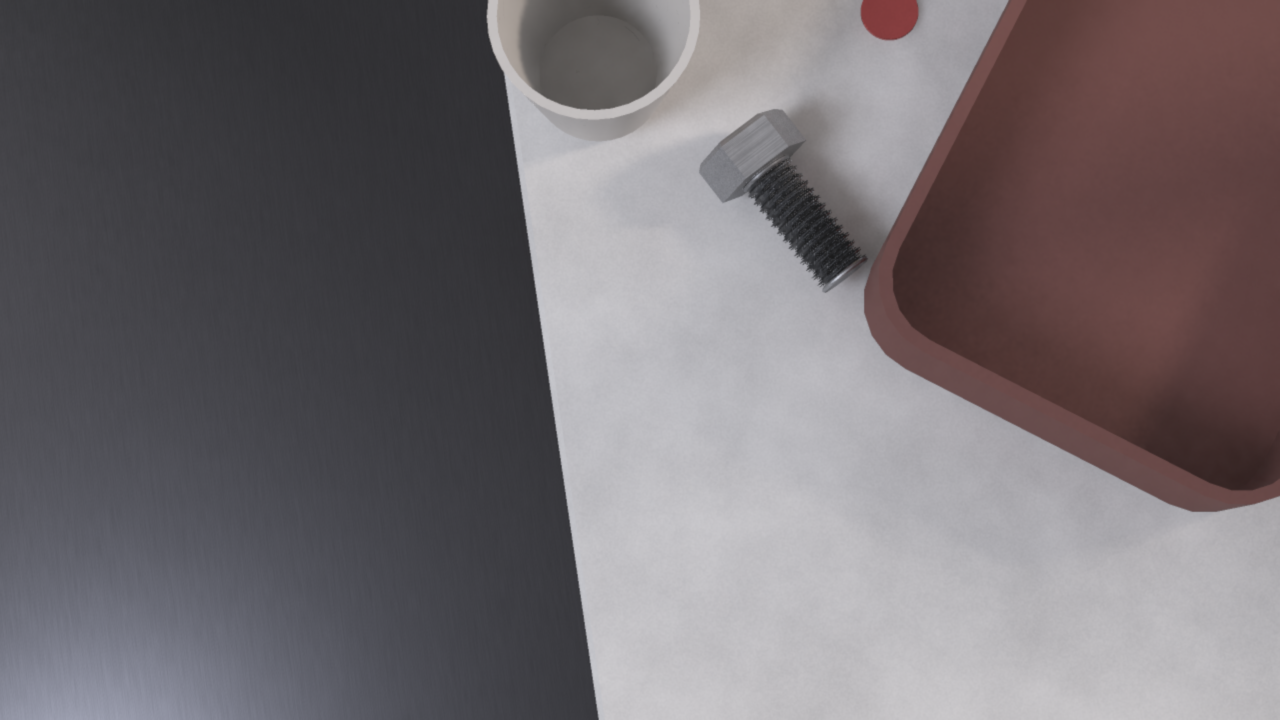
What distance is the cup near [594, 58] from the camera at, in cm? 78.2cm.
distance camera the spot at [628, 38]
Measure in cm. 78.3cm.
Compared with the bolt near [781, 193], is the spot at [374, 652] closer to the camera? No.
What's the depth to the spot at [905, 302], in cm? 77.1cm.
depth from camera for the spot at [1277, 406]
Measure in cm. 76.7cm.
I need the actual distance from the cup near [594, 58] to the bolt near [781, 193], not the on-screen one. Measure in cm. 8.3cm.
